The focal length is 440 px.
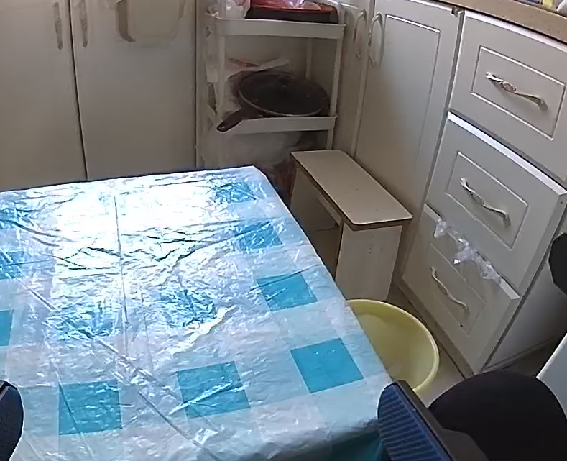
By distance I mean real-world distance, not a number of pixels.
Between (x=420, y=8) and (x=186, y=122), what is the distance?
0.806 m

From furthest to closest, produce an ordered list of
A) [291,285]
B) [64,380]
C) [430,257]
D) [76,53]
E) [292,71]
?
[292,71]
[76,53]
[430,257]
[291,285]
[64,380]

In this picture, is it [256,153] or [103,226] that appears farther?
[256,153]

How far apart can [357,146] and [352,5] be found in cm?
39.9

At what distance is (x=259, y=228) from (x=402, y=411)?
1.627ft

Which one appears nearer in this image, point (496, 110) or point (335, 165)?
point (496, 110)

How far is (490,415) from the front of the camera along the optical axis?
0.283 metres

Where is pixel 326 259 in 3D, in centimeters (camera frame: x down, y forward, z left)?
(8.2, 125.4, -12.3)

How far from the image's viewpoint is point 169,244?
21.42 inches

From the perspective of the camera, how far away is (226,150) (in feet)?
4.104

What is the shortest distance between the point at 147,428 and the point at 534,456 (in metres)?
0.309

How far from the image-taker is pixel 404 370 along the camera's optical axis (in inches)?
29.53

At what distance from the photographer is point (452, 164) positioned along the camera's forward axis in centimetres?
88.2

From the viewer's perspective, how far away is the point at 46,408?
317mm

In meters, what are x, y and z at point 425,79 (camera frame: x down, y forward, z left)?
(-0.334, 0.916, -0.327)

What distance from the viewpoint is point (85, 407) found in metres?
0.328

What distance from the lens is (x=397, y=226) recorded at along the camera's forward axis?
1.034 m

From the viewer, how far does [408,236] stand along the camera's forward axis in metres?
1.060

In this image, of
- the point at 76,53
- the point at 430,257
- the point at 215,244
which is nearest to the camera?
the point at 215,244

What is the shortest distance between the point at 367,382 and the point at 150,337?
0.215m

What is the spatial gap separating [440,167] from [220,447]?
784 mm

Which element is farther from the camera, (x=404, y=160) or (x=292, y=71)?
(x=292, y=71)

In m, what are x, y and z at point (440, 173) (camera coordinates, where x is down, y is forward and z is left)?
(-0.126, 0.924, -0.346)
